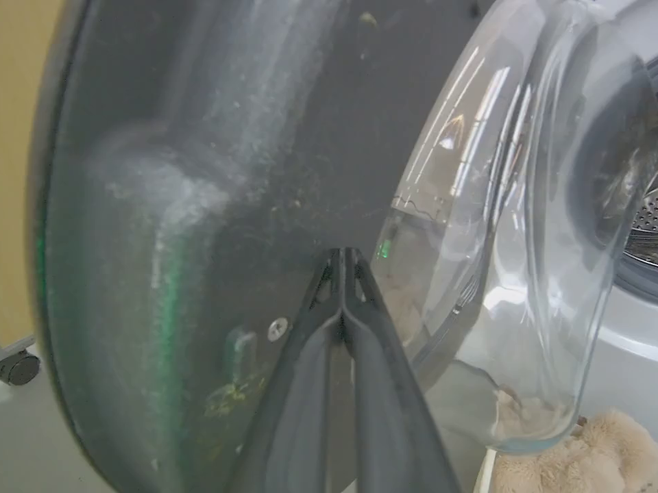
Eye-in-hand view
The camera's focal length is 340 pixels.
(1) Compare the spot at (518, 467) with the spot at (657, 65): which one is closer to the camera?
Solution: The spot at (657, 65).
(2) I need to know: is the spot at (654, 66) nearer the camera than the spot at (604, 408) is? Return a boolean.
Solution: True
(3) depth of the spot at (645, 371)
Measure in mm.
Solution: 443 mm.
